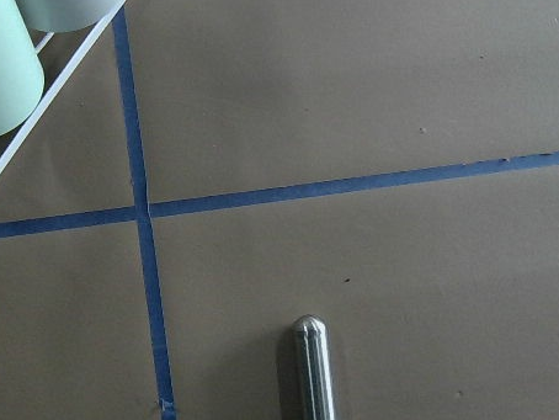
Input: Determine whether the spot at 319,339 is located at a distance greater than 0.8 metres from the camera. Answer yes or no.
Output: no
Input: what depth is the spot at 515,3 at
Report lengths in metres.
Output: 0.426 metres
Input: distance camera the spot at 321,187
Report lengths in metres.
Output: 0.406 metres
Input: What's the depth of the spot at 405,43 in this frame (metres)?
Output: 0.415 metres
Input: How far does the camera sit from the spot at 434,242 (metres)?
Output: 0.416 metres
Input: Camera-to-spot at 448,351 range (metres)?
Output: 0.416 metres
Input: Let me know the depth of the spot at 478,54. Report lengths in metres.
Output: 0.422 metres
